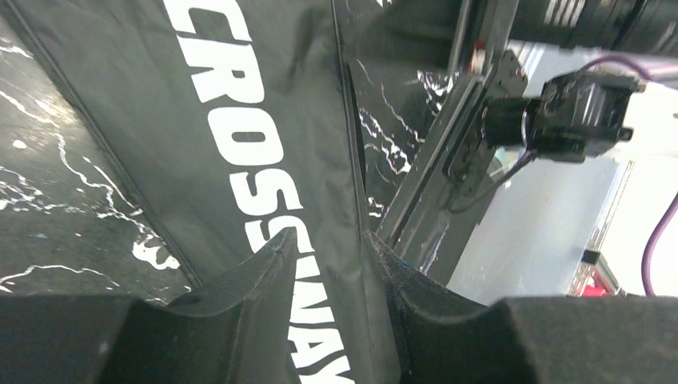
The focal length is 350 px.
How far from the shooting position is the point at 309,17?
29.5 centimetres

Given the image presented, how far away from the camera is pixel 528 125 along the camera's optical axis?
0.391 m

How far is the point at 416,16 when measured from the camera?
213 mm

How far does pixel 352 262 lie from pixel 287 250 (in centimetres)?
23.5

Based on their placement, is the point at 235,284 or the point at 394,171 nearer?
the point at 235,284

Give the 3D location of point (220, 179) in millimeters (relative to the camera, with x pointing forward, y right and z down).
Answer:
(265, -86, -12)

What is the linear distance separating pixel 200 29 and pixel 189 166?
3.73 inches

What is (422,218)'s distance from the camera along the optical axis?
0.420 metres

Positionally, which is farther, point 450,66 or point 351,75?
point 351,75

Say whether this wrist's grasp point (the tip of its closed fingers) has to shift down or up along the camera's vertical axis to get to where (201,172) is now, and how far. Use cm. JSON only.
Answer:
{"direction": "up", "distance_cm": 3.5}

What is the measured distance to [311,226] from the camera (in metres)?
0.318

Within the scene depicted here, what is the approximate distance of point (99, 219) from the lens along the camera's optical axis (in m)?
0.234

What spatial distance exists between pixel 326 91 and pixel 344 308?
0.205 meters

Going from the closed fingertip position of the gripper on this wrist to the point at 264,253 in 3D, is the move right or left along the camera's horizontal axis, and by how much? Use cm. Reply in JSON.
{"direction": "left", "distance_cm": 2.0}

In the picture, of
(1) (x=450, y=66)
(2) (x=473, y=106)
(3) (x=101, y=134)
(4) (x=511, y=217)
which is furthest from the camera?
(4) (x=511, y=217)

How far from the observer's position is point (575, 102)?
338 millimetres

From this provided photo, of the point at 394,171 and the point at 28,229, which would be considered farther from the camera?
the point at 394,171

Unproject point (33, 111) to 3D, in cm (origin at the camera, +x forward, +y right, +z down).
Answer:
(20.7, -18.0, -5.1)

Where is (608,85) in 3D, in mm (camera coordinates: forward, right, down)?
(327, 264, -106)

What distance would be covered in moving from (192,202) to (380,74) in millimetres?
219

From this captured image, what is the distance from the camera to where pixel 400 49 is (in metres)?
0.224

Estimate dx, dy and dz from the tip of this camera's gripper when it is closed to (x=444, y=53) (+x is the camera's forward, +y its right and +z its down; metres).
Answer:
(0.060, 0.071, -0.104)

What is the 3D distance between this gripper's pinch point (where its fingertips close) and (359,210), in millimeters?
211

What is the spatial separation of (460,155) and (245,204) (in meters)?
0.283

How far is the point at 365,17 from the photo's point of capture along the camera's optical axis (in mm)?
326

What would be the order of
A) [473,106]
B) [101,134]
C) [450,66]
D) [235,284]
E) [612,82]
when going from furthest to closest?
[473,106] > [612,82] > [101,134] > [450,66] > [235,284]

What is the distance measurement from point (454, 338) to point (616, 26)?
0.748 ft
